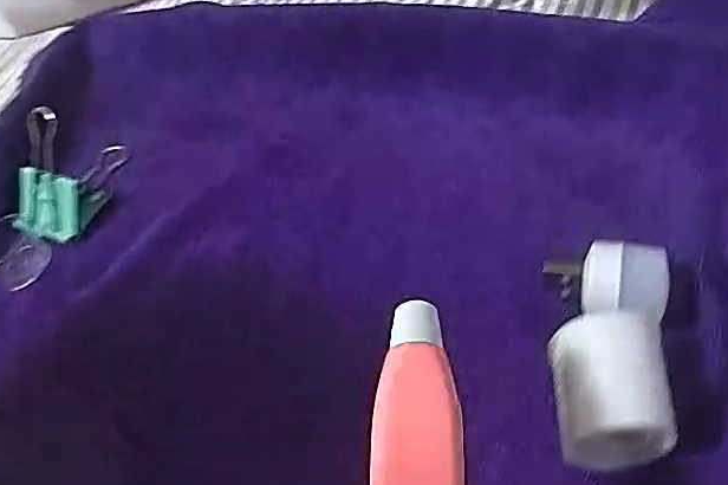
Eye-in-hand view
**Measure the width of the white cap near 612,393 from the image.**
3 cm

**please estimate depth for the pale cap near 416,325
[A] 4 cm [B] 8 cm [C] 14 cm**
C

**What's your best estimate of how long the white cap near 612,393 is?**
4 cm

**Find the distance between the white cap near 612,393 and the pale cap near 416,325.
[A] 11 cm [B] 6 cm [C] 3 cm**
B

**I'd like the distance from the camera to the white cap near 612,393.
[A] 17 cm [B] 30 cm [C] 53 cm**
A

